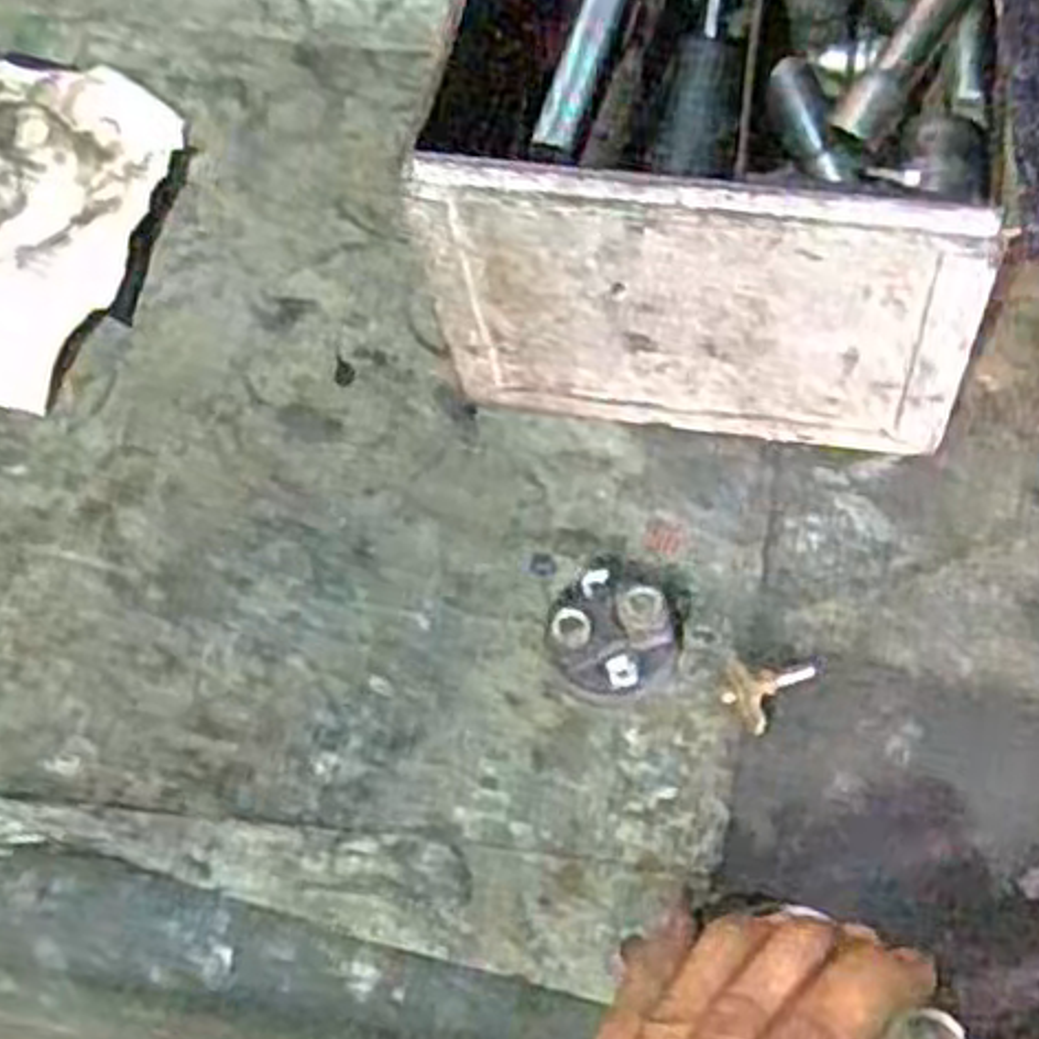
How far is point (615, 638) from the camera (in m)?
0.473
